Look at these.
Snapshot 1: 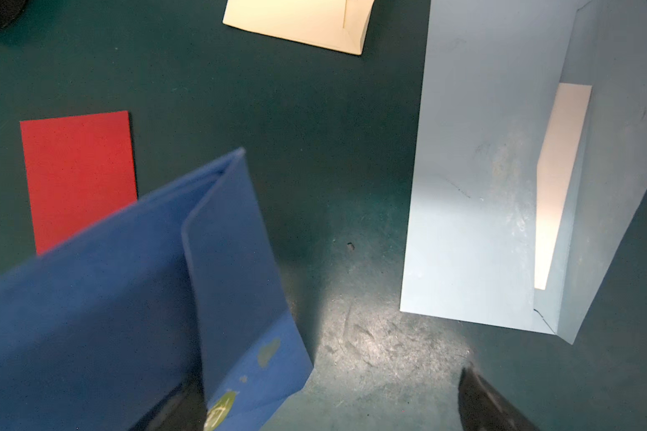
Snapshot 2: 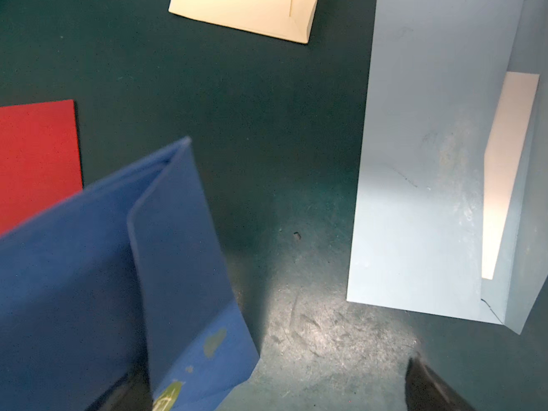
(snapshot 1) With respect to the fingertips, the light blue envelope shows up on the right side of the frame.
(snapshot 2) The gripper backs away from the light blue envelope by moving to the left.
